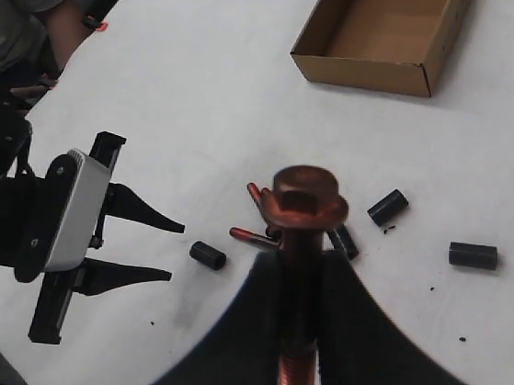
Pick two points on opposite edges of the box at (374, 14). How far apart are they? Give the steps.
Real span ~ 15.9 cm
Edge pixels: (315, 6), (460, 26)
Span in pixels = sqrt((460 - 315)**2 + (26 - 6)**2) = 146 px
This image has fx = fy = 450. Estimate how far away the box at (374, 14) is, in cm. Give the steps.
Distance from the camera = focal length * real span / span in pixels = 450 * 15.9 / 146 = 49.0 cm
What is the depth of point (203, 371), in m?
0.063
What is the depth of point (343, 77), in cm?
49.1
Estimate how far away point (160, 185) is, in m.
0.539
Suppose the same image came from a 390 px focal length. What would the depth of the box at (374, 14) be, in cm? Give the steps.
Distance from the camera = focal length * real span / span in pixels = 390 * 15.9 / 146 = 42.5 cm
